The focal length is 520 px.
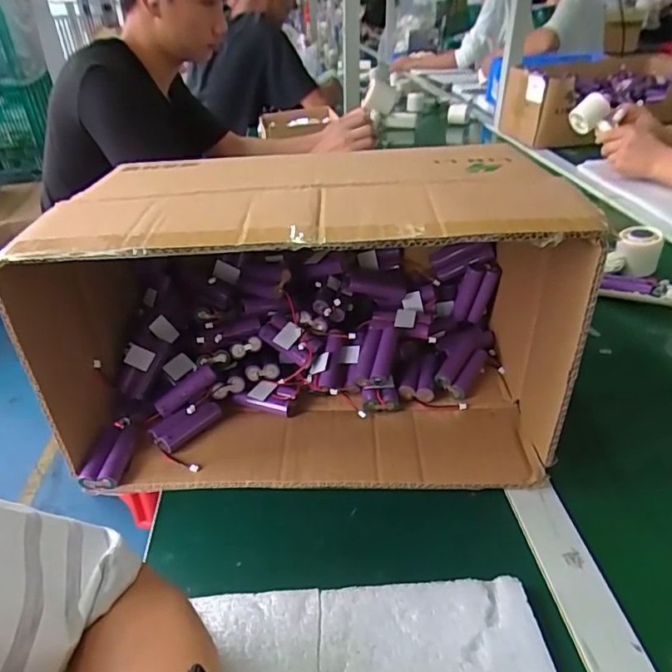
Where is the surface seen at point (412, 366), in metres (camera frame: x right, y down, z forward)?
(0.081, 0.034, 0.560)

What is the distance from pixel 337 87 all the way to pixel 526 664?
65.55 inches

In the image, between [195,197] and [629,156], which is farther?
[629,156]

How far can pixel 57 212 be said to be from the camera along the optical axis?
0.40 metres

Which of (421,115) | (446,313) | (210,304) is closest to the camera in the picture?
(210,304)

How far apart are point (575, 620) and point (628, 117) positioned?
111.9cm

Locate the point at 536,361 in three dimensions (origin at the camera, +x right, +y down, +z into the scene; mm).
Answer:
(196, 27, 519)

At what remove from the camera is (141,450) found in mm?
480

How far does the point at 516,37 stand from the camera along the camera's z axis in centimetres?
163.3

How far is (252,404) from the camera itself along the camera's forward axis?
521mm

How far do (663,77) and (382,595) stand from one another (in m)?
1.59

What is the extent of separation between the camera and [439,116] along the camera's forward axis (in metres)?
1.89

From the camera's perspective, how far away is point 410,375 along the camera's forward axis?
1.838 ft

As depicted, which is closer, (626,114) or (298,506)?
(298,506)

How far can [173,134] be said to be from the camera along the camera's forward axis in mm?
976

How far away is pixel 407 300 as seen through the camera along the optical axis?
1.924 ft

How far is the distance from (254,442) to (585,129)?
3.391ft

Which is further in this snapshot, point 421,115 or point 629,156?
point 421,115

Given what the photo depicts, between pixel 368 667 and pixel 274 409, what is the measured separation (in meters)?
0.26

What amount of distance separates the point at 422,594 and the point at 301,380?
0.25 meters

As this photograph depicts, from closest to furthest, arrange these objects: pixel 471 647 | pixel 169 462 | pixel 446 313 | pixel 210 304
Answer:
pixel 471 647, pixel 169 462, pixel 210 304, pixel 446 313

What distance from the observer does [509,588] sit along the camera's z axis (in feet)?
1.15

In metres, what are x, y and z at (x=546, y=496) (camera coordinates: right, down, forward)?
(0.174, 0.134, 0.428)
